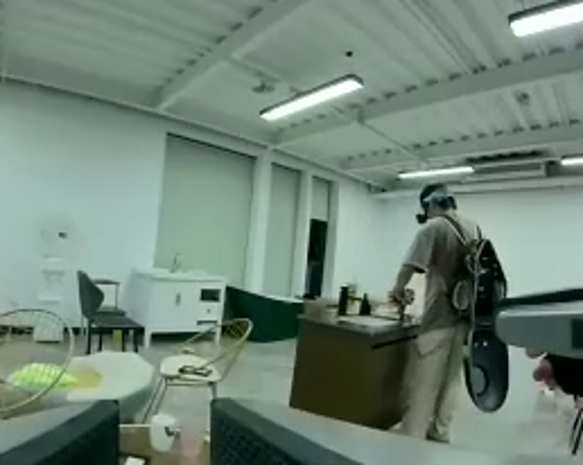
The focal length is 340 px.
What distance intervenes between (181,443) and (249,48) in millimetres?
2585

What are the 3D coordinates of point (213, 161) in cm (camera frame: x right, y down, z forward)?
(-100.4, -96.7, 448.0)

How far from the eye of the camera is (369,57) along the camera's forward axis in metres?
2.934

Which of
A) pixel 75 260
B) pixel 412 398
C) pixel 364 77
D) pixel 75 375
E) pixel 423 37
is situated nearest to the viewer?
pixel 75 375

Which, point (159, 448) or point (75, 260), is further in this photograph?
point (75, 260)

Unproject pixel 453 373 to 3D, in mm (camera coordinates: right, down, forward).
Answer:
(1008, 819, 2042)

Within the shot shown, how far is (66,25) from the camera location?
6.967ft

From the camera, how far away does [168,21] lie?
2.299m

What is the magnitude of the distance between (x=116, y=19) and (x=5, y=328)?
10.072 ft

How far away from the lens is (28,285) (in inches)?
102.89

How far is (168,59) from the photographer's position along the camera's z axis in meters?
2.849

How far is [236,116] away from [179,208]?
1400mm

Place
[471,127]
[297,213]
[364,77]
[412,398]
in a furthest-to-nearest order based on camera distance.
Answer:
[297,213], [471,127], [364,77], [412,398]

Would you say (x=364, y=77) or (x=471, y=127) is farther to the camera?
(x=471, y=127)

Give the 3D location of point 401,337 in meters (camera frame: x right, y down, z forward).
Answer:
(0.617, 0.561, 1.917)

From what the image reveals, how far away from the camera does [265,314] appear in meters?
4.046

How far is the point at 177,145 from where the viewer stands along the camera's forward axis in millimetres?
4055

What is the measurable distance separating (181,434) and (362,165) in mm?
5290

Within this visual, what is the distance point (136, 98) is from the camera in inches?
131.00

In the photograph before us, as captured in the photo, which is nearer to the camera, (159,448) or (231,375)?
(159,448)

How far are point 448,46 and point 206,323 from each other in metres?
3.518

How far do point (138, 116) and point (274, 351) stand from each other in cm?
314.5

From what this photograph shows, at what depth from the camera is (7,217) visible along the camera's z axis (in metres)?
2.479
